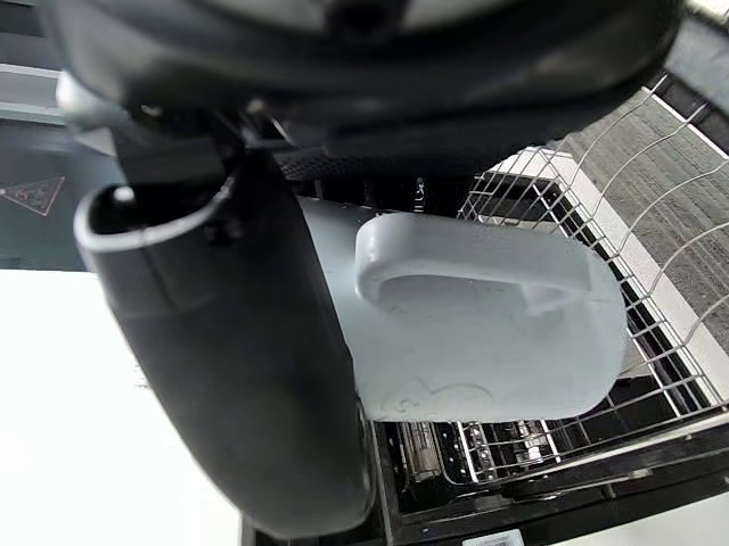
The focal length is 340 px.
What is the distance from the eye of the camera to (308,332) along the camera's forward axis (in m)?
0.060

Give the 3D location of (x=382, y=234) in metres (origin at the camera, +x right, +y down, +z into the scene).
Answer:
(0.002, -0.009, 0.070)

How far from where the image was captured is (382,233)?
0.231ft

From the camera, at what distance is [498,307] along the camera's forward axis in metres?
0.083

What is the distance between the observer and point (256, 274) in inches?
2.08

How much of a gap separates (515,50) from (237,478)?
0.274 feet

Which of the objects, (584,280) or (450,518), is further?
(450,518)

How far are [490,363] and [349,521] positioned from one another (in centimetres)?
4.9

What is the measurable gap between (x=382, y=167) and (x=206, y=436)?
6.5 cm

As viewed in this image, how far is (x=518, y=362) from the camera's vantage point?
8.6 centimetres

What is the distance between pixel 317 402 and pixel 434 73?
5.6 cm

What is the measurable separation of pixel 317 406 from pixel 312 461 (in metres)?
0.012

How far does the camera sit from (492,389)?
0.086m

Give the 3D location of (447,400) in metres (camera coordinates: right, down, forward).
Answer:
(0.018, 0.029, 0.083)

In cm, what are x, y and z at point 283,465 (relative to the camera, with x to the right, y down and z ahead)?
(-1.7, 3.6, 6.5)

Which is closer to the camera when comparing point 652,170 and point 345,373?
point 345,373

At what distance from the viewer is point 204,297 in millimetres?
50

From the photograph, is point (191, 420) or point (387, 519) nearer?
point (191, 420)

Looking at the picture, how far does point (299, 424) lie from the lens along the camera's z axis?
0.063 meters

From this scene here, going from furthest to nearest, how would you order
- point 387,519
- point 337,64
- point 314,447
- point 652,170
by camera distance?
point 652,170, point 387,519, point 314,447, point 337,64

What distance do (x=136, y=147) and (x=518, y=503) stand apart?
400 millimetres

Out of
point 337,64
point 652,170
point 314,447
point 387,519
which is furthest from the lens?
point 652,170

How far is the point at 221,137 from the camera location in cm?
4.8
